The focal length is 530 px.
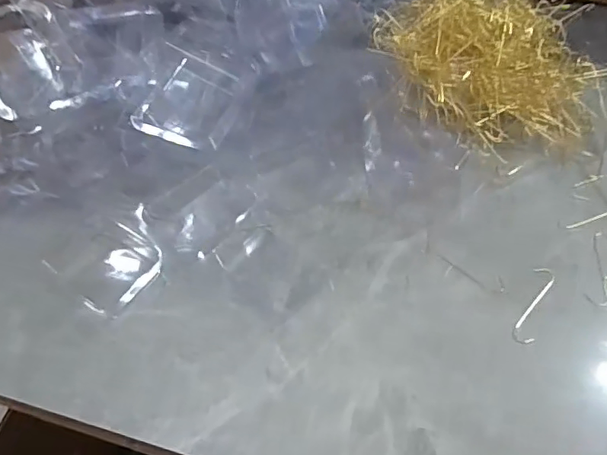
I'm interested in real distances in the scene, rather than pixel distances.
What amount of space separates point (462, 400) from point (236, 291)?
0.172 meters

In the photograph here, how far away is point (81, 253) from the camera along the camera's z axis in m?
0.423

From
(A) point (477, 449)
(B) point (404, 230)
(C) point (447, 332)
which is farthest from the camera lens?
(B) point (404, 230)

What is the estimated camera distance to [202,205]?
44.5cm

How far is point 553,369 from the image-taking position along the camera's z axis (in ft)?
1.128

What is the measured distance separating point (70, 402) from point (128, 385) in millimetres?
39

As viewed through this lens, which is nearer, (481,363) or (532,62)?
(481,363)

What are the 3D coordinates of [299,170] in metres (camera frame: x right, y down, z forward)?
(-0.003, -0.049, 0.463)

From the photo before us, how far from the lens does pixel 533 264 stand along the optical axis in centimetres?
39.2

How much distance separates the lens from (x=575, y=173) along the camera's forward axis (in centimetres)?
44.0

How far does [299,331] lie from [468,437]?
12.6 centimetres

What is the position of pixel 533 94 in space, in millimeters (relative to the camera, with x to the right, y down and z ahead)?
(191, -110, 442)

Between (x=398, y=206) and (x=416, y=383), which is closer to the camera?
(x=416, y=383)

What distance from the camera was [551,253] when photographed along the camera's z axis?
15.62 inches

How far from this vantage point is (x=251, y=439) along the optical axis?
1.077ft

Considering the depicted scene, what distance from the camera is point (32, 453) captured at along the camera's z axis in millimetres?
747

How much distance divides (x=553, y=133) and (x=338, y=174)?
185mm

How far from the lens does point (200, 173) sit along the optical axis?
458 mm

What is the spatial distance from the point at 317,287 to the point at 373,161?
0.128 metres

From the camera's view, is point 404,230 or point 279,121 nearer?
point 404,230

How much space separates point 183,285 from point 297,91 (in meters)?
0.210

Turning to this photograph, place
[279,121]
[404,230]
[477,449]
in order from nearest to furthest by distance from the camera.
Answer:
[477,449], [404,230], [279,121]

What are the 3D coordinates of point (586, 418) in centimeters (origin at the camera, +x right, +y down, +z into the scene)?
(17.3, 11.7, 32.6)
